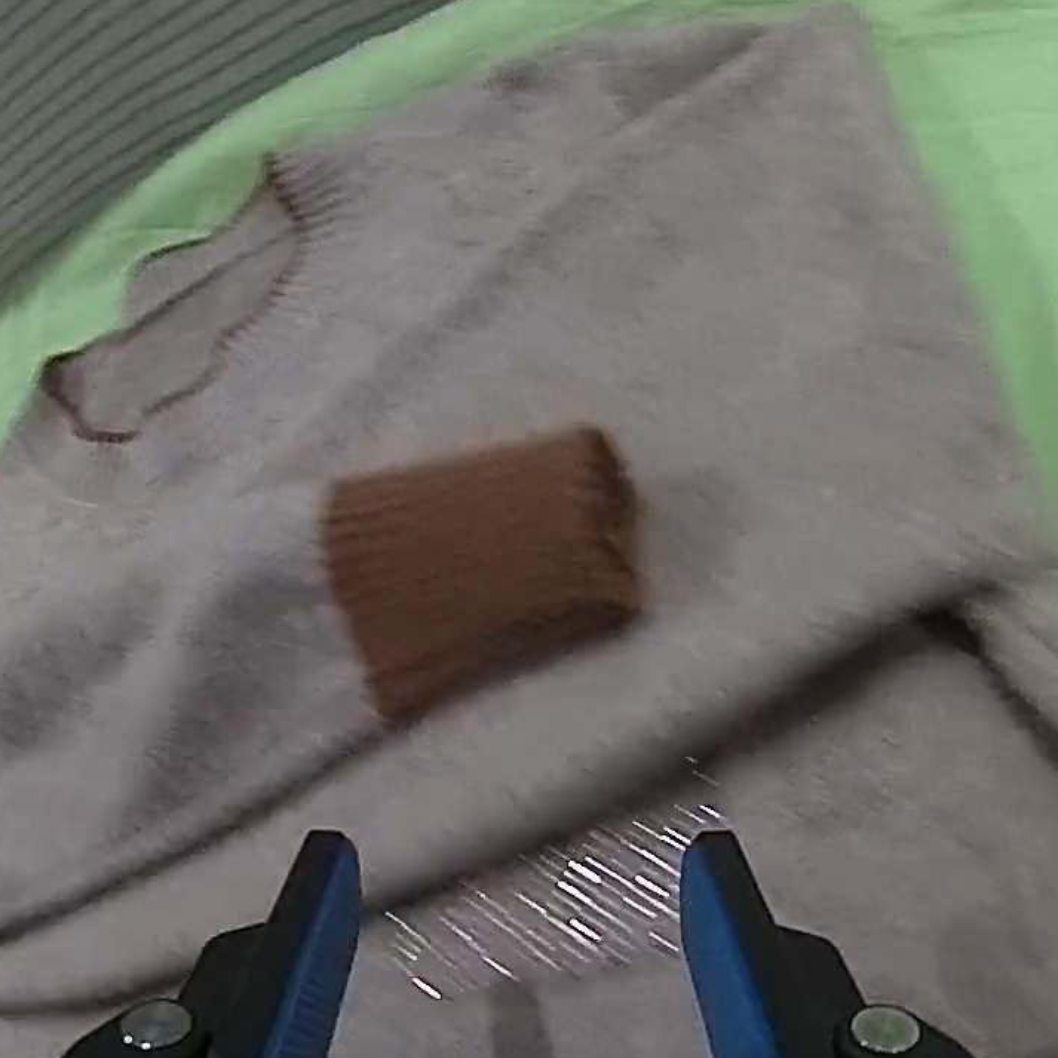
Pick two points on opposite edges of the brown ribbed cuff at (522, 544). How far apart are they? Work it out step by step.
Real size ≈ 6.4 cm
Opposite edges: (341, 612), (632, 504)
Size in the image = √((632 − 341)² + (612 − 504)²) = 310 px
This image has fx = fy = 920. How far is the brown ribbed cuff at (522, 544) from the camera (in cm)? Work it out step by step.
Distance = focal length × real size ÷ size in the image = 920 × 6.4 ÷ 310 = 19.0 cm
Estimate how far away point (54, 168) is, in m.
0.298
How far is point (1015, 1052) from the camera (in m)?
0.118
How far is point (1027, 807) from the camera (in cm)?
13.0
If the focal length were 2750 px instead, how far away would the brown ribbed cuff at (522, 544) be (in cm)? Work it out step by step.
Distance = focal length × real size ÷ size in the image = 2750 × 6.4 ÷ 310 = 56.8 cm
